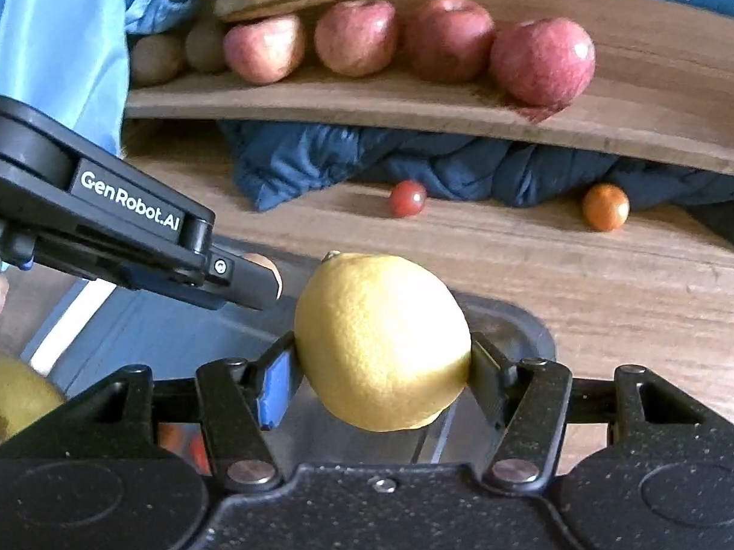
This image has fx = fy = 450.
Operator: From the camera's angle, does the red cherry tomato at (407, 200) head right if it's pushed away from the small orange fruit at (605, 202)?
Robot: No.
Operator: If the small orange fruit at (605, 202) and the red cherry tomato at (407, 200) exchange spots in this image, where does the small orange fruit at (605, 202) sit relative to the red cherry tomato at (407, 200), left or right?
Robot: Left.
